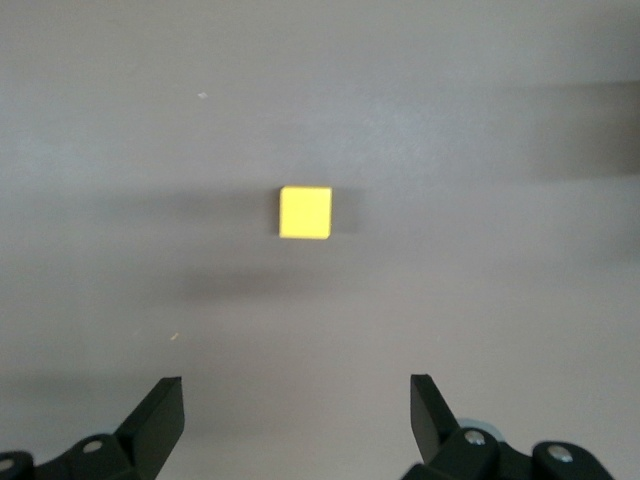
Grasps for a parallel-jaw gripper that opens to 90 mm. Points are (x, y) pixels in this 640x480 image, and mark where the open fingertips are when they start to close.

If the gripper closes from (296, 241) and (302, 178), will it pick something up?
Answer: Yes

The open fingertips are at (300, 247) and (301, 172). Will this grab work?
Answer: Yes

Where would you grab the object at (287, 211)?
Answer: [[274, 209], [339, 211]]

